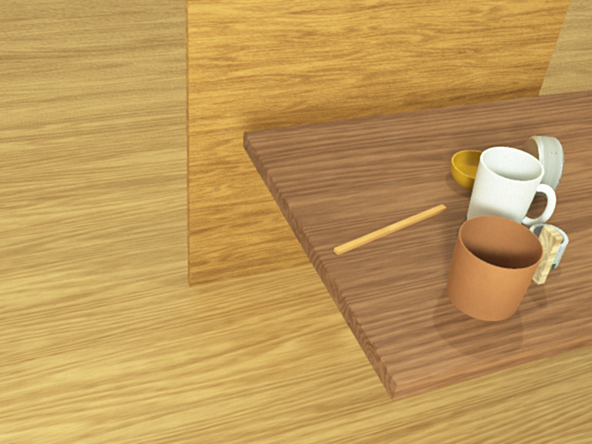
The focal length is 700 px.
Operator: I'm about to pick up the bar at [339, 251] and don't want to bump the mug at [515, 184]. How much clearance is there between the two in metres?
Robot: approximately 0.03 m
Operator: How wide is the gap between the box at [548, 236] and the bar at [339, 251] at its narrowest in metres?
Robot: approximately 0.14 m
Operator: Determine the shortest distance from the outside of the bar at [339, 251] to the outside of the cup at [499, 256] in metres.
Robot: approximately 0.10 m
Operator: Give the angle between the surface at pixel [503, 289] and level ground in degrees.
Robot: approximately 87°
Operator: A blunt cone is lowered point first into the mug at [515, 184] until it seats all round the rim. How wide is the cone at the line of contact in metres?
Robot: approximately 0.08 m
